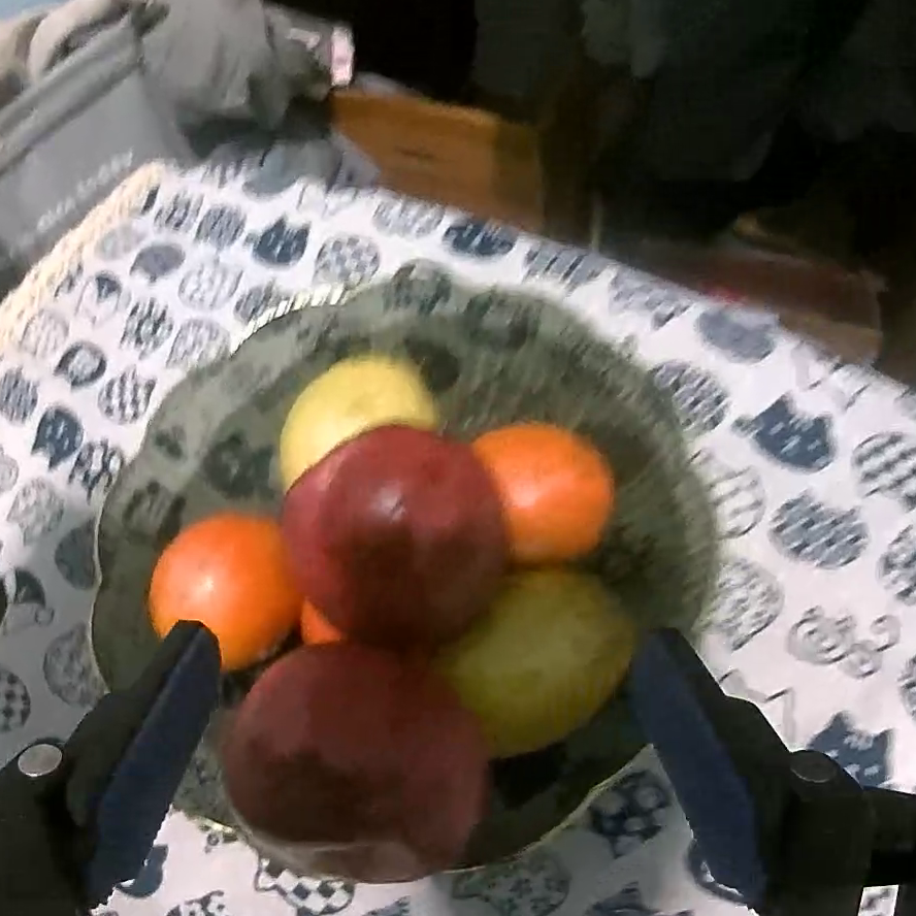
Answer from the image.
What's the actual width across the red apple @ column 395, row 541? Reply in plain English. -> The true width of the red apple @ column 395, row 541 is 0.064 metres.
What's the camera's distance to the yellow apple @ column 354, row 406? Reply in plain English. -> From the lens, the yellow apple @ column 354, row 406 is about 0.239 metres away.
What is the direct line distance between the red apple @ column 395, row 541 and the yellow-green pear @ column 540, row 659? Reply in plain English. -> The Euclidean distance from the red apple @ column 395, row 541 to the yellow-green pear @ column 540, row 659 measures 0.059 metres.
